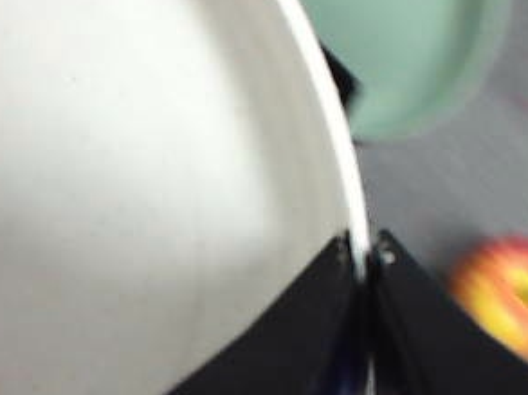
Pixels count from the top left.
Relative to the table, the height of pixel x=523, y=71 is 0 mm.
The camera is 457 mm above the table.
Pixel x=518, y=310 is 40 mm above the table.
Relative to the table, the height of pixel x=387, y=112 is 48 mm.
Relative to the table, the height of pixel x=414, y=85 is 72 mm.
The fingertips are 337 mm off the table.
